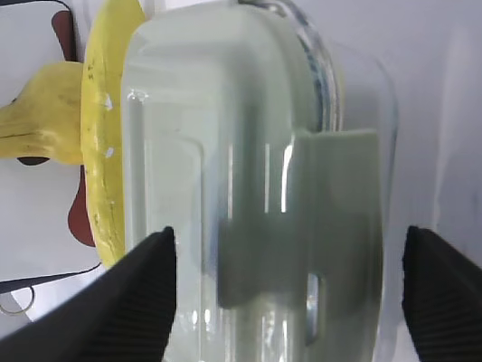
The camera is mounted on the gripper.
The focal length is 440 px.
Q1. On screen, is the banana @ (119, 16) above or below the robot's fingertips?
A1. The banana @ (119, 16) appears above the robot's fingertips in the shot.

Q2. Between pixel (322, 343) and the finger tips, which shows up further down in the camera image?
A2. In the camera image, pixel (322, 343) appears further down.

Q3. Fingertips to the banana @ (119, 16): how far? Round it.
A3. About 19 cm from the banana @ (119, 16).

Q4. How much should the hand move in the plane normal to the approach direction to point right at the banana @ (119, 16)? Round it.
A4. Shift 9 cm left and 4 cm up.

